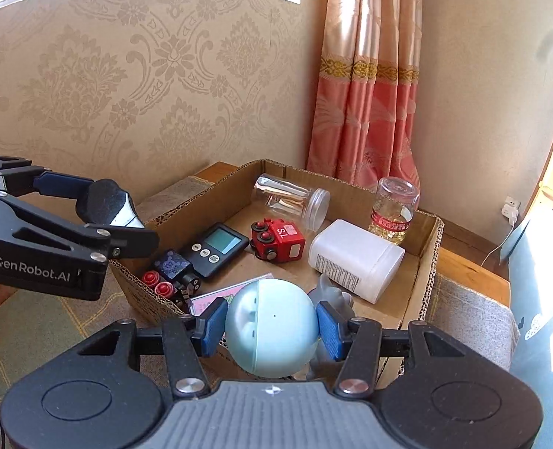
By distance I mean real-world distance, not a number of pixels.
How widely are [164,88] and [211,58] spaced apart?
113mm

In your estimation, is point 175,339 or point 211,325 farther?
point 211,325

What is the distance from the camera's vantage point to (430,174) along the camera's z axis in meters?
1.18

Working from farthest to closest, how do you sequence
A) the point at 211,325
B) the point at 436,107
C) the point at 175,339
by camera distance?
the point at 436,107
the point at 211,325
the point at 175,339

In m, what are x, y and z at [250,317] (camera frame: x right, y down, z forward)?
(-0.012, 0.043, 0.122)

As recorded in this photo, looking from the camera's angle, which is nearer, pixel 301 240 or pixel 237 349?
pixel 237 349

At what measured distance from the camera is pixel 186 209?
0.29 meters

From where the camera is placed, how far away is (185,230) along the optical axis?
0.968ft

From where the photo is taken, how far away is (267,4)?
463 mm

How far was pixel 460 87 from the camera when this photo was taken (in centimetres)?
90.0

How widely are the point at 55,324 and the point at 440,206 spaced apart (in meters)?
1.48

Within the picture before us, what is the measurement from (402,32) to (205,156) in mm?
766

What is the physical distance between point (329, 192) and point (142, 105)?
304mm

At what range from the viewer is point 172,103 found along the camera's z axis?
1.331ft

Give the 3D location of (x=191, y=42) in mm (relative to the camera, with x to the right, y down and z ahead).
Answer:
(-139, -306, 375)

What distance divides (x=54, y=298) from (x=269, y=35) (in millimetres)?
632

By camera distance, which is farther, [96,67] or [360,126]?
[360,126]

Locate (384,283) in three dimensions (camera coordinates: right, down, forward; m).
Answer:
(0.100, 0.053, 0.238)

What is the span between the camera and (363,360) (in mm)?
65

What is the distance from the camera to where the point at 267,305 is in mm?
125

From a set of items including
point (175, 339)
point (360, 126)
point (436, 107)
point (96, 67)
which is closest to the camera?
point (175, 339)

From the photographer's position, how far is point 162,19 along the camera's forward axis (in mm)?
307

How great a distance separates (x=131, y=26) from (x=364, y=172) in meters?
0.86
